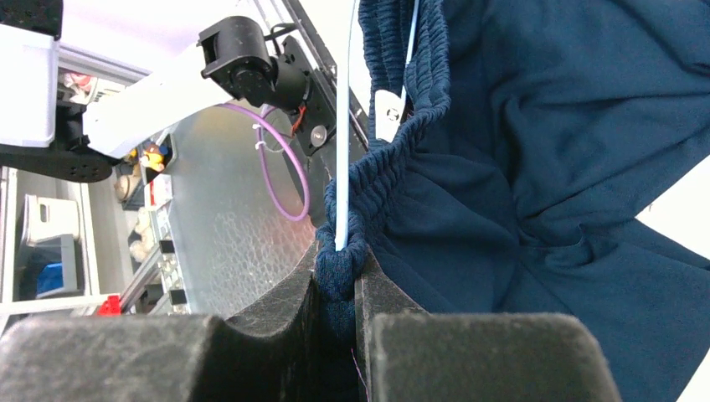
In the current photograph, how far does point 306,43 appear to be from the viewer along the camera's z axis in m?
0.540

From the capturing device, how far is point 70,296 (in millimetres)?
1706

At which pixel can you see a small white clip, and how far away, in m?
(387, 116), 0.220 m

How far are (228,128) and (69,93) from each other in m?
2.178

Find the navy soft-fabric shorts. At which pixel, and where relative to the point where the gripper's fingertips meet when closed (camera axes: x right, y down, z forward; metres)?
[544, 167], offset (0.157, -0.047, 0.143)

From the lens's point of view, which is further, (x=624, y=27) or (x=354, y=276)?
(x=624, y=27)

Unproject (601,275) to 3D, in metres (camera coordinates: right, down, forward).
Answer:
(0.174, 0.051, 0.255)

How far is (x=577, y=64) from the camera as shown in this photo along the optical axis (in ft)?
0.921

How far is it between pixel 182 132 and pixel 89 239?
5.102 ft

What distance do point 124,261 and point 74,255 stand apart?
583mm

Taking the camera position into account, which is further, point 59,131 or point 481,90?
point 59,131

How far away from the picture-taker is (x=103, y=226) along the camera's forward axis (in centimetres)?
240.6

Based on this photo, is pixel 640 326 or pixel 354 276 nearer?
pixel 354 276

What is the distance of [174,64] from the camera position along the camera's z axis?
434 mm

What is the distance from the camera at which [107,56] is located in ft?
2.150

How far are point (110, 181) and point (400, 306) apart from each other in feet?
10.486

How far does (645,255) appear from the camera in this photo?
24.2cm

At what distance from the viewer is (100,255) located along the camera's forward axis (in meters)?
2.265

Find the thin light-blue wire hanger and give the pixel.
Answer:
[343, 126]

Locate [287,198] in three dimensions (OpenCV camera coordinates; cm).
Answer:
(-10.2, -0.7, 53.4)
